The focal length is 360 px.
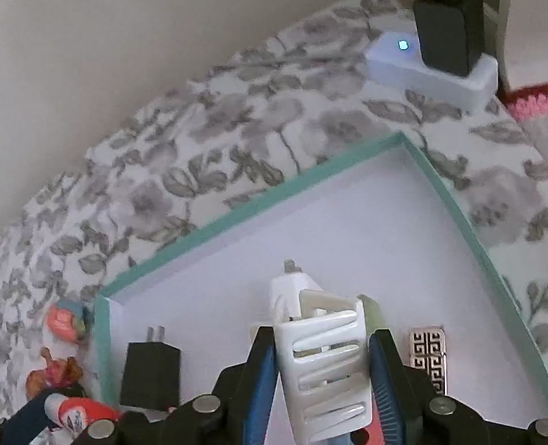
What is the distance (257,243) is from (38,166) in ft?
1.729

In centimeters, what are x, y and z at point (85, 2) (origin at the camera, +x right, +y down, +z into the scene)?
(-27.0, -30.4, 37.3)

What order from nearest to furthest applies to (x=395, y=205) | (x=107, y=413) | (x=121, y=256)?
(x=107, y=413) → (x=395, y=205) → (x=121, y=256)

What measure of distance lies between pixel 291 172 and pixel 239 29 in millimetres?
289

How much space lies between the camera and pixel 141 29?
0.428m

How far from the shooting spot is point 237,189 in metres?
0.314

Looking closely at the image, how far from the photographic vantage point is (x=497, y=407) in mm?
147

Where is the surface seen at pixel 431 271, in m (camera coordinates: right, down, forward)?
(0.097, 0.030, 0.203)

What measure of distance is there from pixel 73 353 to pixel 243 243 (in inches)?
9.17

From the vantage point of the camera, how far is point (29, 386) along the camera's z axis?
0.931 feet

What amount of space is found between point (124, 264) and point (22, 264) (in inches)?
11.67

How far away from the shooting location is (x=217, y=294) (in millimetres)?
267

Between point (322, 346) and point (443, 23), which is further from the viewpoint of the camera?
point (443, 23)

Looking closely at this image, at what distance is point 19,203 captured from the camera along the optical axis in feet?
1.962

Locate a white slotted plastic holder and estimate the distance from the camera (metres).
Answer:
(323, 375), 0.106 metres

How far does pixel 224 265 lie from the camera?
27.6 centimetres

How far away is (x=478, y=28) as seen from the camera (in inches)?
7.81

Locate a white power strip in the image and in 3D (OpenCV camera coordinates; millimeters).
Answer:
(429,84), at (124, -116, 258)

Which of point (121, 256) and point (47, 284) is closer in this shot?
point (121, 256)
